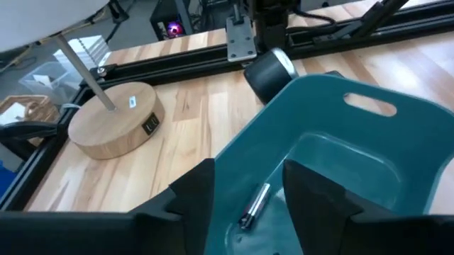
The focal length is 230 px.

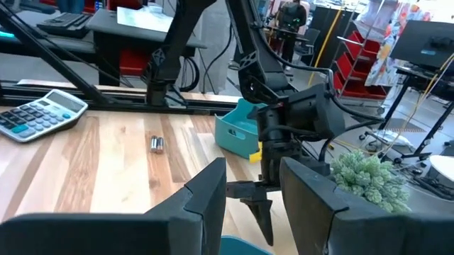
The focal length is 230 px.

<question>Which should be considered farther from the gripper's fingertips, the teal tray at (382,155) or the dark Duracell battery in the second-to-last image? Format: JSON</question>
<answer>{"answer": "teal tray"}</answer>
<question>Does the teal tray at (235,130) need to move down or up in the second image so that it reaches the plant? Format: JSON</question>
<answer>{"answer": "down"}</answer>
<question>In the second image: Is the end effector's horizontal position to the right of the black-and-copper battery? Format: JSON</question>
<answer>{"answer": true}</answer>
